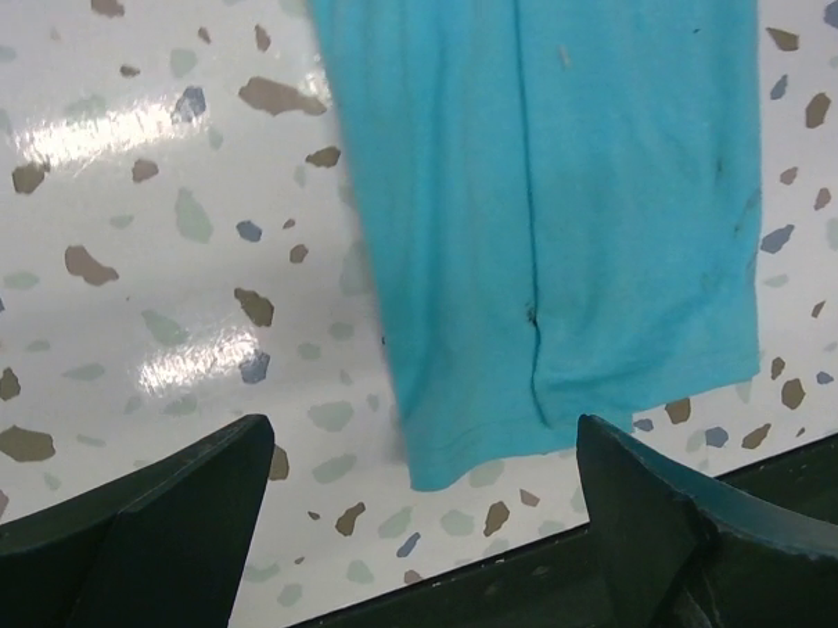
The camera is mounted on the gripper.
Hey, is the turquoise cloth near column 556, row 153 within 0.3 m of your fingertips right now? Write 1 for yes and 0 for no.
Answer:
1
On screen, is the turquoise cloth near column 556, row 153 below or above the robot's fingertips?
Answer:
above
